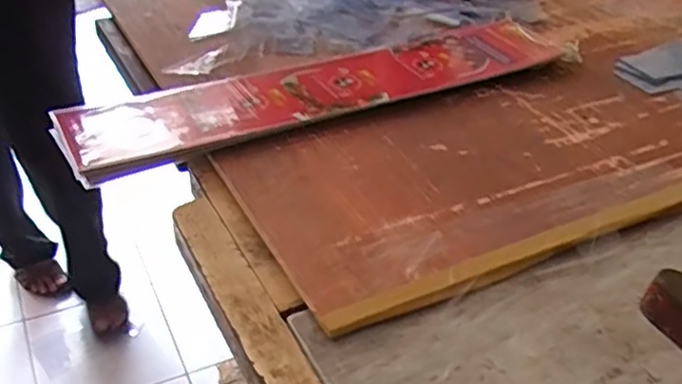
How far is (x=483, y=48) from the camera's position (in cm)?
79.0

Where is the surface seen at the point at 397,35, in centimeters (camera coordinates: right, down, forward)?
(7.0, -19.4, 81.1)

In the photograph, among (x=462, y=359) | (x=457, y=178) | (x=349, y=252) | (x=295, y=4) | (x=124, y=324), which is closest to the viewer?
(x=462, y=359)

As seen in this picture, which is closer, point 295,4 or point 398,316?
point 398,316

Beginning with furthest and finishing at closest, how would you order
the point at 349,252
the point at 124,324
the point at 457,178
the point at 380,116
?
the point at 124,324
the point at 380,116
the point at 457,178
the point at 349,252

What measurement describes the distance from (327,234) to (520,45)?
43.1 centimetres

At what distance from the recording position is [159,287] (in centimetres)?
164.0

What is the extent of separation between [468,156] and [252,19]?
1.282ft

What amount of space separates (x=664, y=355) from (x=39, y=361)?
147.8cm

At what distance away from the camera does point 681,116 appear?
727 millimetres

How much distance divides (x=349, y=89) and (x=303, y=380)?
35.0cm

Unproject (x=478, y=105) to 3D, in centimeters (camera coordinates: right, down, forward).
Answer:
(15.0, -9.5, 71.3)

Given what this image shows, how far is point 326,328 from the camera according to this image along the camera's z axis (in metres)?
0.447

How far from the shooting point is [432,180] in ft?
1.937

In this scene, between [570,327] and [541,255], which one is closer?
[570,327]

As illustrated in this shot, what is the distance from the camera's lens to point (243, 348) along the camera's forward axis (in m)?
0.449

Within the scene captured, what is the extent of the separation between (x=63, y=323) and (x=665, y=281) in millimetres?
1523

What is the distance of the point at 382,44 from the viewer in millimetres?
796

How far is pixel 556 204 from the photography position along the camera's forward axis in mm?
574

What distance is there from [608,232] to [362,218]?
0.696 ft

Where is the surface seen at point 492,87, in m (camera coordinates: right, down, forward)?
(0.172, -0.118, 0.741)

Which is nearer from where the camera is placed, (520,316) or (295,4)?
(520,316)

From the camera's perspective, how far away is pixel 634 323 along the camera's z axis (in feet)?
1.592
